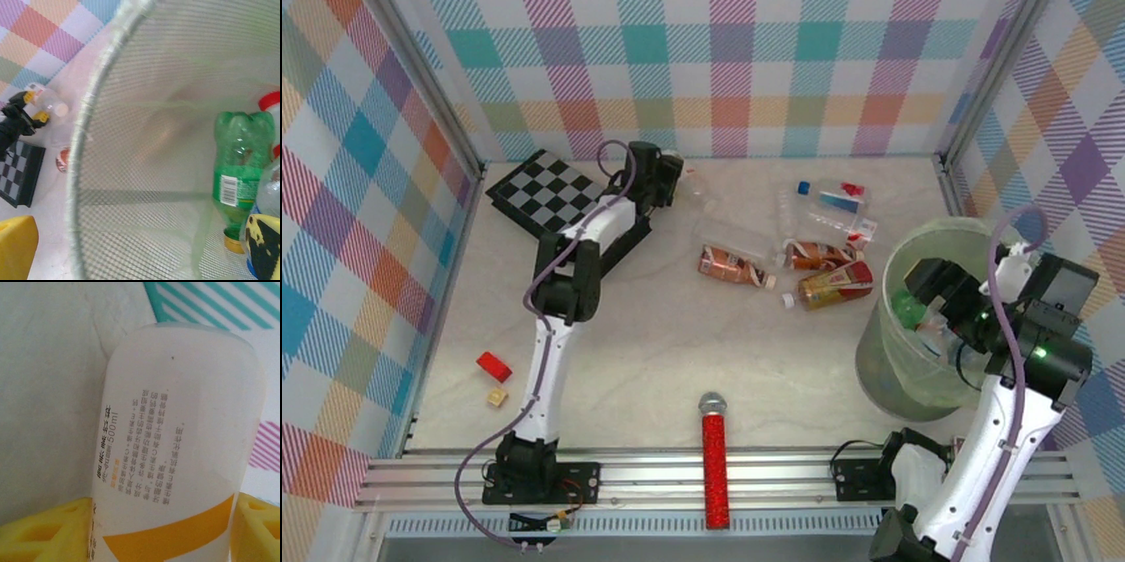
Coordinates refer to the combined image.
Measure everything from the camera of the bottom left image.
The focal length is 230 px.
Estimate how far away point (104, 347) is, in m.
0.10
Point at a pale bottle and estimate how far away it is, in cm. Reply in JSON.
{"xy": [173, 434], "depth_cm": 6.8}
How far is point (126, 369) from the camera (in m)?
0.07
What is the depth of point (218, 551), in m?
0.08
